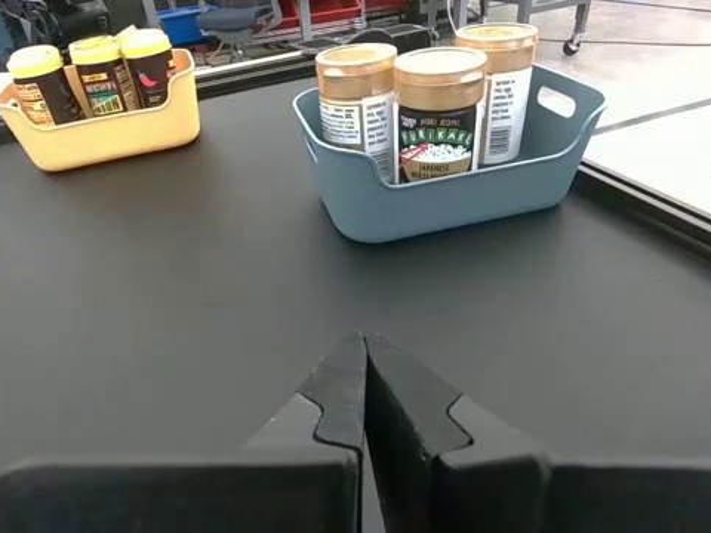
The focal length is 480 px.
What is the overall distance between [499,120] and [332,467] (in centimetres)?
37.9

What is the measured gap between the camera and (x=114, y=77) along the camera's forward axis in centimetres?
47.0

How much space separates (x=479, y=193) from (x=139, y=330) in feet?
0.783

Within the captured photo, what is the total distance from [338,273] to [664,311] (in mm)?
189

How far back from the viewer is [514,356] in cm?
25.6

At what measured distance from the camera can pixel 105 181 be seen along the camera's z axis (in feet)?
1.522

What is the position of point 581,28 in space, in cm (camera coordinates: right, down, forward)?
(177.2, -187.5, 388.8)

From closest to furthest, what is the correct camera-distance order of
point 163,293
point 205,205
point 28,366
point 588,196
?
1. point 28,366
2. point 163,293
3. point 588,196
4. point 205,205

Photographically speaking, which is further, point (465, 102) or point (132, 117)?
point (132, 117)

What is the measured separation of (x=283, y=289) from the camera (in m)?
0.312

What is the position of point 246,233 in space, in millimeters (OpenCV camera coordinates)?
(-86, -26, 371)

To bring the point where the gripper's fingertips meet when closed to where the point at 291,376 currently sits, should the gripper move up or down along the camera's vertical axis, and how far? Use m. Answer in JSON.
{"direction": "down", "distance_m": 0.039}

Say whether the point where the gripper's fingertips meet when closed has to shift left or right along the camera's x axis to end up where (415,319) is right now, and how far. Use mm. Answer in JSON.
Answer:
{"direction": "right", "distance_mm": 32}

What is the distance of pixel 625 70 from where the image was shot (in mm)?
3415

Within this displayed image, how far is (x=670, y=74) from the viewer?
10.689ft

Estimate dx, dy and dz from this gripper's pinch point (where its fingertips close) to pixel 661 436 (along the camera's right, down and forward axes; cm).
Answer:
(12.9, 5.4, 10.5)

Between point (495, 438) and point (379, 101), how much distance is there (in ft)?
1.013

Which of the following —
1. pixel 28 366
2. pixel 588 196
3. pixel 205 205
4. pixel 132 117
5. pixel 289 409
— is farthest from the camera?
pixel 132 117

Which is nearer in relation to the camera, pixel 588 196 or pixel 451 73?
pixel 451 73

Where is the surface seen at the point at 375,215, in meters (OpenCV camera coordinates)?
(0.013, -0.034, 0.323)

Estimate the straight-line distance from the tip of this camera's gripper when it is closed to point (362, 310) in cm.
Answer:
18.2

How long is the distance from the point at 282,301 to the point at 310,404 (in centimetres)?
23.6

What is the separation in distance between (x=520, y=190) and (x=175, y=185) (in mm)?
306

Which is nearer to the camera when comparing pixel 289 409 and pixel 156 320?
pixel 289 409

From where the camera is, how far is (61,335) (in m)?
0.286

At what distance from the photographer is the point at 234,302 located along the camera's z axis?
0.303 m

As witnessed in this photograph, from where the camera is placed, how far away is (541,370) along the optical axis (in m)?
0.247
